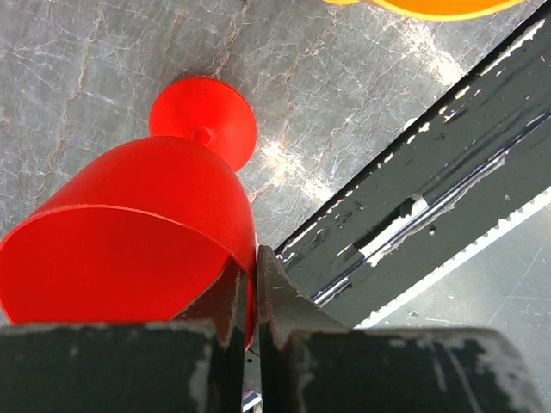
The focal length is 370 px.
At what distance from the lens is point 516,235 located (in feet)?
1.058

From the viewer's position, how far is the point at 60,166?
0.290 m

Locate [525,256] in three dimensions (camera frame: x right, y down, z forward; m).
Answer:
(0.220, 0.044, 0.333)

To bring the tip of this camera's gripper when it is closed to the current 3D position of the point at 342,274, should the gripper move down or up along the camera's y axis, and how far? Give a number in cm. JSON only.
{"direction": "down", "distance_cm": 4.2}

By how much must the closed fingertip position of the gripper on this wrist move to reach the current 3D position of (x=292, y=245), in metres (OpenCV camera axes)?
(0.022, 0.015, 0.179)

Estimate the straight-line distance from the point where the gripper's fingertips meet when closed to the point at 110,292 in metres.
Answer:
0.064

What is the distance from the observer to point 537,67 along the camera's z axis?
259mm

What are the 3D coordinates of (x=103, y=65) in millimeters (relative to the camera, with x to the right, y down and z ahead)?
(-121, -99, 255)

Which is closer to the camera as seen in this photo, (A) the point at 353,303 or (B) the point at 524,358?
(A) the point at 353,303

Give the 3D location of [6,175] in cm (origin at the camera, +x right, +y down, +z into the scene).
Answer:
(-22.1, -2.5, 29.4)

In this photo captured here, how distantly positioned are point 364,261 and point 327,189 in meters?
0.078

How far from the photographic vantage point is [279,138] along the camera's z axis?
282 mm

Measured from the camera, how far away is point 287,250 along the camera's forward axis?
33.1 cm

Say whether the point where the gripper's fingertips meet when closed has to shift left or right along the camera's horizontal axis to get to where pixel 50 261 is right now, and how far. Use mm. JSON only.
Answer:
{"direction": "left", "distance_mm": 77}

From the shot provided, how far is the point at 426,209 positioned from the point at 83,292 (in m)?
0.262

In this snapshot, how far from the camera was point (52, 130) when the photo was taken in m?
0.277

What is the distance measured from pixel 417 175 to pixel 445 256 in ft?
0.278

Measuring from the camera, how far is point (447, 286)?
1.141 ft

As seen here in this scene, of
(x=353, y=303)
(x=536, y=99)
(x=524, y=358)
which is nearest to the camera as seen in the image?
(x=536, y=99)

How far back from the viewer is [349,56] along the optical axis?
0.838 feet

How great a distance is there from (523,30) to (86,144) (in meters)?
0.320

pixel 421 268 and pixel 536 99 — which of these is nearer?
pixel 536 99

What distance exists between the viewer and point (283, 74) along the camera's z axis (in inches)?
10.24

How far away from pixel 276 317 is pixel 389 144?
24.1 cm

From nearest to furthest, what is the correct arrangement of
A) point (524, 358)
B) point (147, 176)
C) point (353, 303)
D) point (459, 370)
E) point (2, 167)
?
point (459, 370) → point (147, 176) → point (2, 167) → point (353, 303) → point (524, 358)

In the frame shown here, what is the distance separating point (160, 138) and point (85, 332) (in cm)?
12.4

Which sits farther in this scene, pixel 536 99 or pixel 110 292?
pixel 536 99
